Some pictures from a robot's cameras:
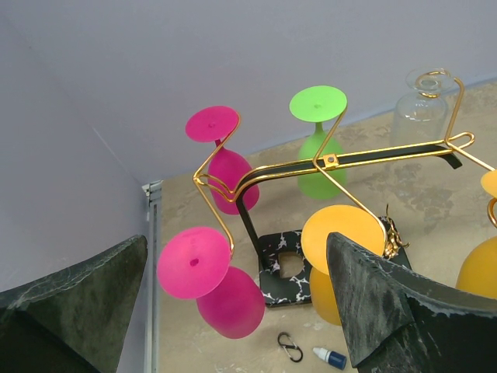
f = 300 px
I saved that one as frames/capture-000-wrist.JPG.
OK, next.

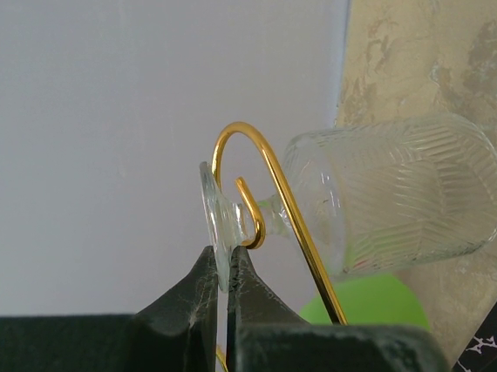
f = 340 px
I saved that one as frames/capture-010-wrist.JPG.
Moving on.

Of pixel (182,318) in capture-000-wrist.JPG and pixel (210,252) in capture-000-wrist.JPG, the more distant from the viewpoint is pixel (182,318) in capture-000-wrist.JPG.
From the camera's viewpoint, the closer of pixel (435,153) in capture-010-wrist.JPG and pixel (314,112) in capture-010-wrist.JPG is pixel (435,153) in capture-010-wrist.JPG.
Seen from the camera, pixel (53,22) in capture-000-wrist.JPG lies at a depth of 512 mm.
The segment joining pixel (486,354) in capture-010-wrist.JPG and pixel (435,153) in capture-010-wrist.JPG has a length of 304 mm.
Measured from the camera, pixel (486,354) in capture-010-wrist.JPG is 328 mm away.
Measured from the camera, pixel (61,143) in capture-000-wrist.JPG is 539 mm away.
